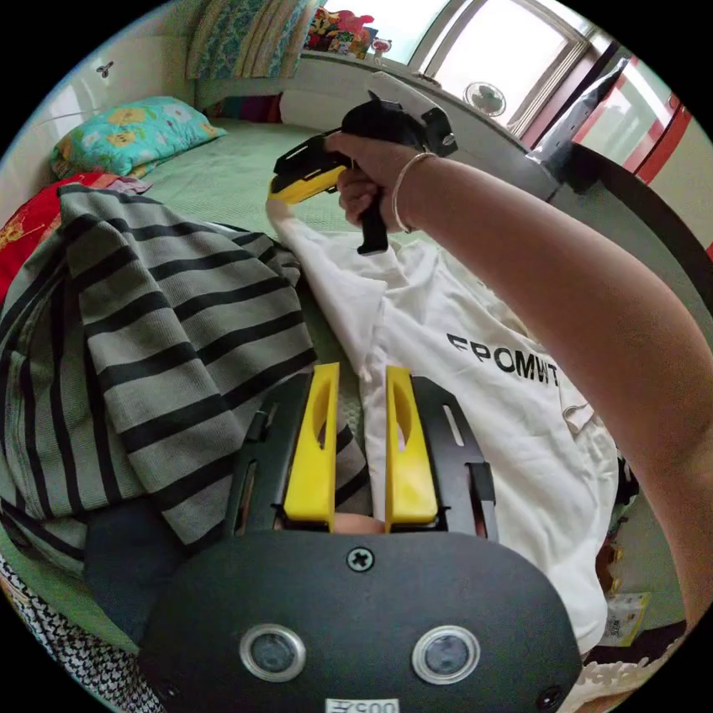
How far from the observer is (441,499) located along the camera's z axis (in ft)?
0.199

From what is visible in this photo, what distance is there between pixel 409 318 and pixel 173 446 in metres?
0.296

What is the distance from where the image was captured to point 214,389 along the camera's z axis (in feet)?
0.430

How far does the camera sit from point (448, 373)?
0.296 meters

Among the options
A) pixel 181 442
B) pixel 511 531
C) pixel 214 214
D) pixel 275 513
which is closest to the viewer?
pixel 275 513

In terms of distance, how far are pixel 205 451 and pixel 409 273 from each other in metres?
0.346

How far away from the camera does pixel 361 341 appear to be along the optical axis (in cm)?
26.9

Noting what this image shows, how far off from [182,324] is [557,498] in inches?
20.38

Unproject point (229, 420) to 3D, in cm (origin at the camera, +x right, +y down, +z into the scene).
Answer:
(-8.0, 3.8, 13.2)

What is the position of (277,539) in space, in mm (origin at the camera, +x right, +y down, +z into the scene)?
(-21, 45, 46)

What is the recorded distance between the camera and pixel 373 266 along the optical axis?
1.128 feet

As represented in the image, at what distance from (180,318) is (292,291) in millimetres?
105

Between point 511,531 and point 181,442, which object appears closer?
point 181,442

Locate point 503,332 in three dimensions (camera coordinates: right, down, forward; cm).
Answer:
(27.0, -5.0, 38.6)

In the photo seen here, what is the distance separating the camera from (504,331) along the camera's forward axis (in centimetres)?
39.0

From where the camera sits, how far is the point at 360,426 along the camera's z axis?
0.225 m

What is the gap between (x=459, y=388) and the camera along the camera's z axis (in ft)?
0.957

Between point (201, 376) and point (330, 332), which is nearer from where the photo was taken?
point (201, 376)

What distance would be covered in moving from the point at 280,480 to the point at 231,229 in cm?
27.5

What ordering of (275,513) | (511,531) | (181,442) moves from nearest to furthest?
(275,513) < (181,442) < (511,531)

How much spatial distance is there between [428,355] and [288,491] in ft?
0.868

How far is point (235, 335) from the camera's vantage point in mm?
164

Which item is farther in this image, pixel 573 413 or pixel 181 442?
pixel 573 413
